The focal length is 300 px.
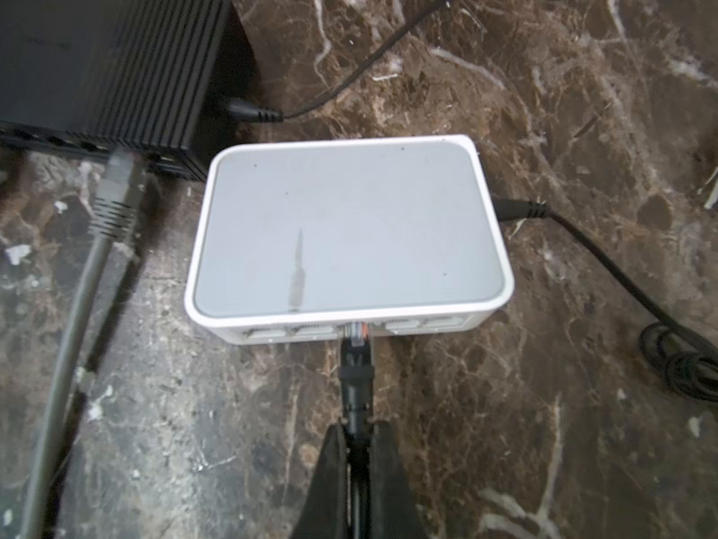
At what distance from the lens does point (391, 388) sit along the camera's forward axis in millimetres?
126

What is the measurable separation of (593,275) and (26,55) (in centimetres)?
25.3

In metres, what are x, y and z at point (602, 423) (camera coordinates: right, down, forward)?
(0.101, 0.059, 0.125)

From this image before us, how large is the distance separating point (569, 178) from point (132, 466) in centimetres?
22.2

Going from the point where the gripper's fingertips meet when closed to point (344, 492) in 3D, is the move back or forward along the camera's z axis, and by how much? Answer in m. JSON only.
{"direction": "back", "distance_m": 0.027}

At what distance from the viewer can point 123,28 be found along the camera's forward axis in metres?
0.122

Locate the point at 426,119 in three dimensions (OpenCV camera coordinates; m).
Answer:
(0.033, -0.068, 0.146)

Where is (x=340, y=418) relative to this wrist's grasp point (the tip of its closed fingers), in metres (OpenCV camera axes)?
(-0.007, 0.007, 0.029)

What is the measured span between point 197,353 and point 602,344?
6.80 inches

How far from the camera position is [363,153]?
0.118 meters

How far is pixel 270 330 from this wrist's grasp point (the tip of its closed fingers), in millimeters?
43

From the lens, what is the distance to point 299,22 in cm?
15.4

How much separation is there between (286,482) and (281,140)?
0.453 feet

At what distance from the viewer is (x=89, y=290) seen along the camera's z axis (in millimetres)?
120

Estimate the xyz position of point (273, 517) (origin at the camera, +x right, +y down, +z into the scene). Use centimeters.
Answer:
(-3.3, 9.0, 11.8)

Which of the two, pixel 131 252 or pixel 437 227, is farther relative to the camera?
pixel 131 252

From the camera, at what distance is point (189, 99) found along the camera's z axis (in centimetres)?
11.7

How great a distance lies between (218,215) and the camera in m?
0.107

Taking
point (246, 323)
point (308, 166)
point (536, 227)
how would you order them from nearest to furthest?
point (246, 323)
point (308, 166)
point (536, 227)

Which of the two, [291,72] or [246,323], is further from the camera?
[291,72]

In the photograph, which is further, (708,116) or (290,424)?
(708,116)

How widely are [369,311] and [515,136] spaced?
11.4cm

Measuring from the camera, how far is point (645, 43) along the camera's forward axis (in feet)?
0.509

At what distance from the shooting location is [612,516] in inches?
4.70

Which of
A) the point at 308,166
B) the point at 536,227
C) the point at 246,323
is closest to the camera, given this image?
the point at 246,323

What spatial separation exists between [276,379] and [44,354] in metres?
0.098

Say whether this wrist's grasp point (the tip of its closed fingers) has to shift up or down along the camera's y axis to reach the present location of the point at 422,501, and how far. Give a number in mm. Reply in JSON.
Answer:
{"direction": "down", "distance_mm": 35}
